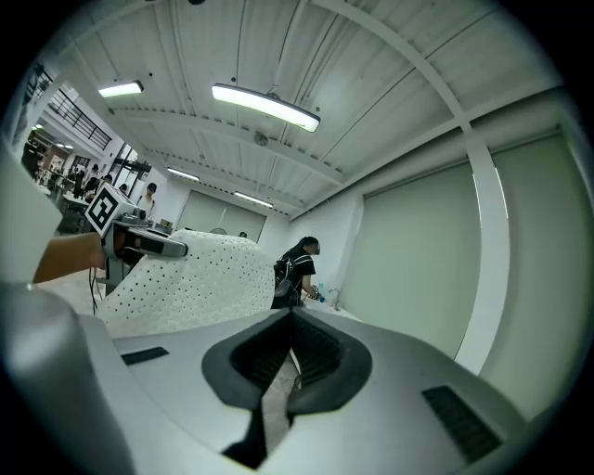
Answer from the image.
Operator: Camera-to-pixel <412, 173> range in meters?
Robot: ~1.28 m
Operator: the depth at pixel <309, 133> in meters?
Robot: ~1.63 m
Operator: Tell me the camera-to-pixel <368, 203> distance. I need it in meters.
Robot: ~2.01 m
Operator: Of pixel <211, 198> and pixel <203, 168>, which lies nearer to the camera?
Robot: Pixel <203, 168>
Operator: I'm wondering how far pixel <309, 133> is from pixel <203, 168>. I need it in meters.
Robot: ~3.13 m
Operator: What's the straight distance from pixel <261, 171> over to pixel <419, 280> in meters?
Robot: ~3.30 m
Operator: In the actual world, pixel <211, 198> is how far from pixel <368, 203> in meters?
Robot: ~4.89 m
